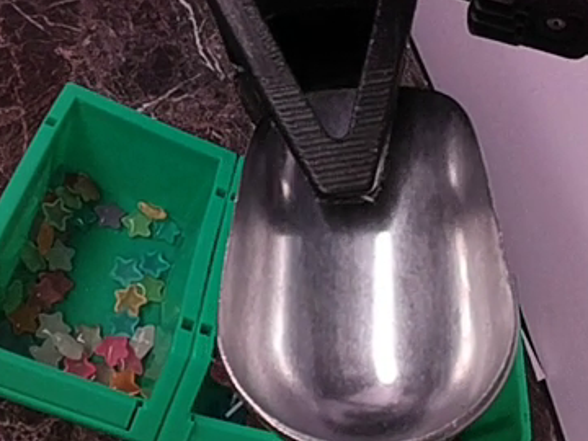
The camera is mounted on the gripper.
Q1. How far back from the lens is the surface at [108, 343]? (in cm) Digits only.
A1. 32.6

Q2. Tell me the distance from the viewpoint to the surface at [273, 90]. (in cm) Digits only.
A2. 14.2

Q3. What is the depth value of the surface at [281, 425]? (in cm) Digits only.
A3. 8.9

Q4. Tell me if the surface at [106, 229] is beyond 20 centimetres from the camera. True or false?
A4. True.

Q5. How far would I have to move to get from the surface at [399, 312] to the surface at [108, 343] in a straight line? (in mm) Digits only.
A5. 265

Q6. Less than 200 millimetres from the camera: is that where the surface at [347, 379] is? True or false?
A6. True.

